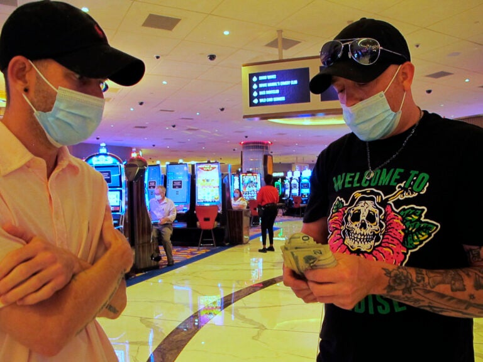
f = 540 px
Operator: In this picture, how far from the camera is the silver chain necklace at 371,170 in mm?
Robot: 1119 mm from the camera.
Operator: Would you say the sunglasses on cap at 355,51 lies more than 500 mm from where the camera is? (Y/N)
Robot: Y.
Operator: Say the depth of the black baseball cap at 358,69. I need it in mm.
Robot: It's about 1111 mm away.
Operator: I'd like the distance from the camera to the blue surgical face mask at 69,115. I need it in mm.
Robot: 983 mm.
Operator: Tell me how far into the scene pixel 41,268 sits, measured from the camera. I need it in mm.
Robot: 815 mm, roughly.
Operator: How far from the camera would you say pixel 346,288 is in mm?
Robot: Pixel 346,288 sits about 905 mm away.
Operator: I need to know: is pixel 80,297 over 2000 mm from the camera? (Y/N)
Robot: N.
